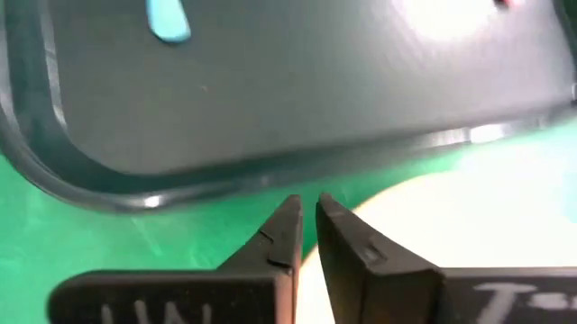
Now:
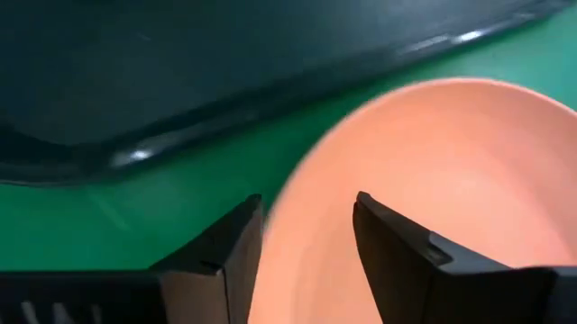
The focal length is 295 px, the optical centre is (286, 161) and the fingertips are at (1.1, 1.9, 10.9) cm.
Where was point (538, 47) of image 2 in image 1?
[540, 149]
